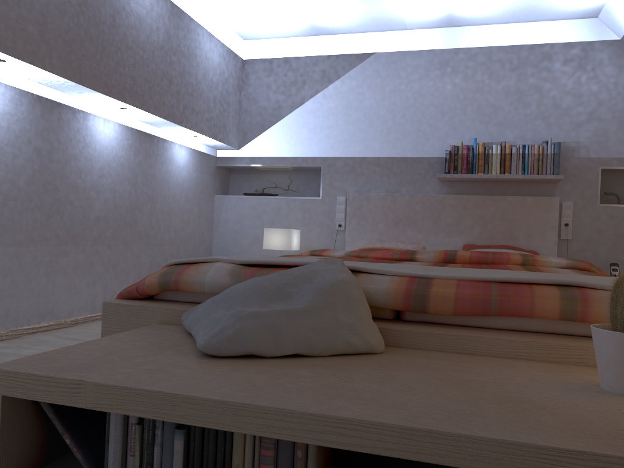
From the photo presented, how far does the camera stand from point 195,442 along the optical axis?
1058 millimetres

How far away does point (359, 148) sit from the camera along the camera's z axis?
15.2 ft

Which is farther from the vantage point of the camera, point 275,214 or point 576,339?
point 275,214

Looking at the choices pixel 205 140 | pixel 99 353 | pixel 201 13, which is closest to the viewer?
pixel 99 353

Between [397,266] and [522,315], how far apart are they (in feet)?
1.84

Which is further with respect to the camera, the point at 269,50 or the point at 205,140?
the point at 269,50

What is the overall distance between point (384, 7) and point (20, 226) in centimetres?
297

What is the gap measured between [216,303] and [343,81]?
11.8ft

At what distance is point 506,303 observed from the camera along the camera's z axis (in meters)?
1.52

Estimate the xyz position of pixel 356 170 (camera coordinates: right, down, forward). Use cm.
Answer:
(39, -55, 465)

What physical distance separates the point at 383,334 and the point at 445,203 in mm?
2987

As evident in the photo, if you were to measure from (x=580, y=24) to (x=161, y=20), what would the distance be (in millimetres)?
3138

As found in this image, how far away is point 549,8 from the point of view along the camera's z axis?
4.02m

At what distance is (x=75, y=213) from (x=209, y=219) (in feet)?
5.75

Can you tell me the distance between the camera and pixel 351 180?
15.3ft

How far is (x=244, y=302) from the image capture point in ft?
4.78

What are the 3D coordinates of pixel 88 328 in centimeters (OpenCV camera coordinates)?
(-132, 56, 320)

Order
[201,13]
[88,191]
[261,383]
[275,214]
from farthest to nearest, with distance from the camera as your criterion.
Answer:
[275,214] > [201,13] > [88,191] > [261,383]

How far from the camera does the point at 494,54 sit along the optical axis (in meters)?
4.35

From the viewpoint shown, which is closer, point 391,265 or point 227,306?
point 227,306

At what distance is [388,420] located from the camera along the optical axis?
898mm

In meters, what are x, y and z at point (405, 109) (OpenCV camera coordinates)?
(0.79, -1.05, 4.54)

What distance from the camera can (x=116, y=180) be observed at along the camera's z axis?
363 centimetres
